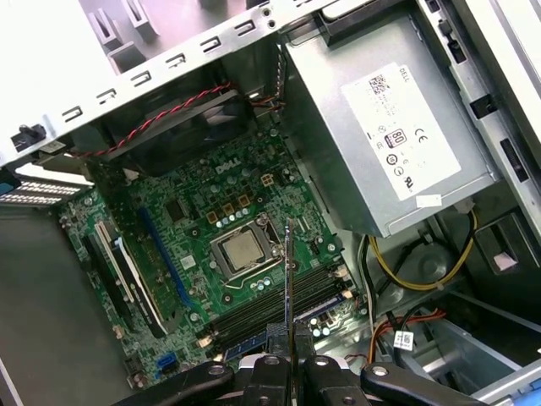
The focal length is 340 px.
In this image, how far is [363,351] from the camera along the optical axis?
1.124ft

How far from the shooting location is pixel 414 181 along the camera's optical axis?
20.2cm

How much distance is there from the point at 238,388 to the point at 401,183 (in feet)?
0.49

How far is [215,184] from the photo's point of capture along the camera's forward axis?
34.4 cm

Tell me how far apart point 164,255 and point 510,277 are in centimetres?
30.1

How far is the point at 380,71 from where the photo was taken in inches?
8.03

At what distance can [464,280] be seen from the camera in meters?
0.34

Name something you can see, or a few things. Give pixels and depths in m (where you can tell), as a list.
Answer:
- blue strip (249, 343): 0.322 m
- ram (287, 280)

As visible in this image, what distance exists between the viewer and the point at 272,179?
1.132ft

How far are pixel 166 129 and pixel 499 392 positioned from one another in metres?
0.25

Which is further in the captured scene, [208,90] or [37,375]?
[37,375]

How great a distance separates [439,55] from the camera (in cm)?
19.9

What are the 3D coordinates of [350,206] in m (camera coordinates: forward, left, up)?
(0.247, -0.060, 0.000)

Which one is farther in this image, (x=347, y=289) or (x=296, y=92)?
(x=347, y=289)

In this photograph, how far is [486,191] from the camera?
0.774 ft

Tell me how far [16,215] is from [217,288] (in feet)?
0.64

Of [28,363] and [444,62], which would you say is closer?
[444,62]

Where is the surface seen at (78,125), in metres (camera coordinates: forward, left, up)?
(0.189, 0.109, 0.046)
